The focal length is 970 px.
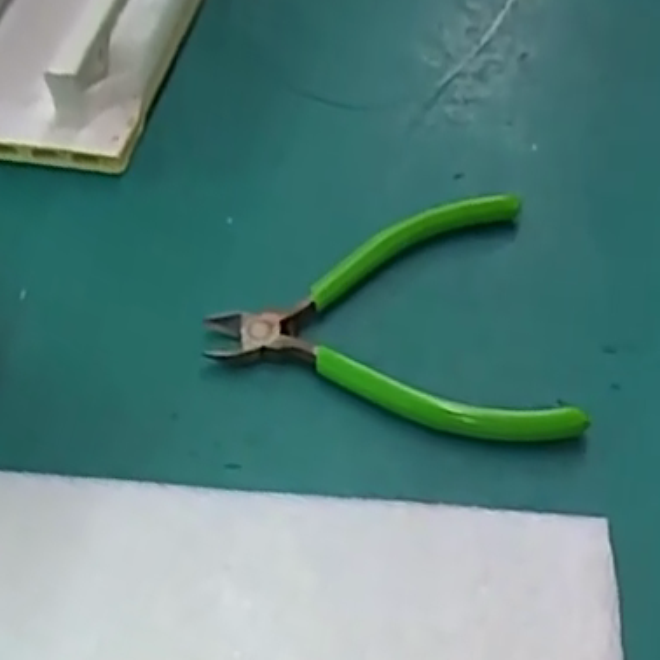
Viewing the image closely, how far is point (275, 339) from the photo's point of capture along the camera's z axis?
30.9cm

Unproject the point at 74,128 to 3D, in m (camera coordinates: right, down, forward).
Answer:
(-0.095, -0.075, 0.364)

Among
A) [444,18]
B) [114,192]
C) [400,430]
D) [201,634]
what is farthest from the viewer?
[444,18]

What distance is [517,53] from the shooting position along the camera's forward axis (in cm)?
40.6

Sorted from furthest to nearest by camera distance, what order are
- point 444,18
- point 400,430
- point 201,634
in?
1. point 444,18
2. point 400,430
3. point 201,634

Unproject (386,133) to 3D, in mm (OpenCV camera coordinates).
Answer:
(22, -77, 384)

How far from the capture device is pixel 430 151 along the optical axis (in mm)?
371

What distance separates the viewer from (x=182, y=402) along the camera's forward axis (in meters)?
0.313

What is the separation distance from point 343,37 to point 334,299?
0.578ft

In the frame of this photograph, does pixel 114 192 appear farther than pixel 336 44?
No

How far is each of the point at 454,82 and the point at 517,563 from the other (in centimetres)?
20.8

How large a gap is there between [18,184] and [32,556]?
159 millimetres

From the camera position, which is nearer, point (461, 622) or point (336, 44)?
point (461, 622)

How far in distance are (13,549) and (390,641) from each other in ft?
0.342

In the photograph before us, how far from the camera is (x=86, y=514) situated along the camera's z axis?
0.270 metres

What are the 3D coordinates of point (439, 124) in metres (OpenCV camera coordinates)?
(0.043, -0.080, 0.379)

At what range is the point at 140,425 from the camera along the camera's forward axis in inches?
12.20

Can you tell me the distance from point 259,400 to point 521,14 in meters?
0.224

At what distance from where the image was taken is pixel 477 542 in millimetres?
265

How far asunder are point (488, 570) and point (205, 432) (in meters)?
0.097

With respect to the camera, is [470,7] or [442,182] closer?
[442,182]

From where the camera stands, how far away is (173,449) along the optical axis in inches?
11.88

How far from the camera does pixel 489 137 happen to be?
37.1 centimetres
